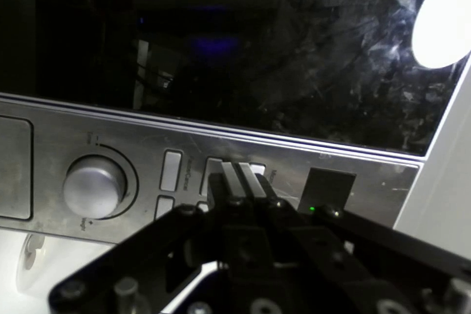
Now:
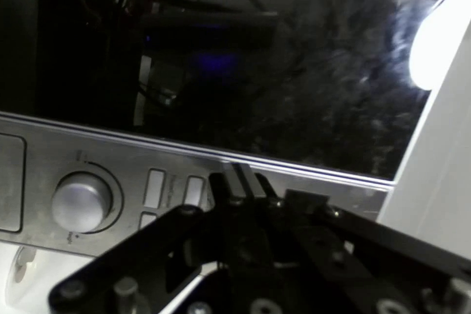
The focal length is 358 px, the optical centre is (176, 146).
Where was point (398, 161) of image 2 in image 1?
[430, 135]
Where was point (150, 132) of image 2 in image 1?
[164, 111]
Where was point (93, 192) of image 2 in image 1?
[107, 176]
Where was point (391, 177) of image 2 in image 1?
[422, 153]
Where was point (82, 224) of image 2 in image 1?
[96, 210]
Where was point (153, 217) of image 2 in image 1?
[169, 200]
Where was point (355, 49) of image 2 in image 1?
[387, 15]
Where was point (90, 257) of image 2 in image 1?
[104, 243]
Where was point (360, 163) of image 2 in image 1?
[389, 138]
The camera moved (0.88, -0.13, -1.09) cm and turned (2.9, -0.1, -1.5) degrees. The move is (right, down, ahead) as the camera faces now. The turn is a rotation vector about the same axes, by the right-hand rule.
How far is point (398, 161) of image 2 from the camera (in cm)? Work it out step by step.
Same point in image 1: (430, 135)
Lens distortion: small
Corrected for the turn = (430, 135) rotated by (-2.9, 0.1, 1.5) degrees = (431, 160)
Disparity in x = 431 − 398 = 33 px
Pixels from centre = 431 − 176 = 255 px
Depth = (focal length × move right − pixels from centre × move ahead) / disparity = (358 × 0.88 − 255 × (-1.09)) / 33 = (315.04 − (-277.95)) / 33 = 592.99 / 33 = 18.0 cm
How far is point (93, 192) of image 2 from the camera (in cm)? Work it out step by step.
Same point in image 1: (107, 176)
Lens distortion: small
Corrected for the turn = (107, 176) rotated by (-2.9, 0.1, 1.5) degrees = (106, 193)
Disparity in x = 106 − 93 = 13 px
Pixels from centre = 106 − 176 = -70 px
Depth = (focal length × move right − pixels from centre × move ahead) / disparity = (358 × 0.88 − (-70) × (-1.09)) / 13 = (315.04 − 76.3) / 13 = 238.74 / 13 = 18.4 cm
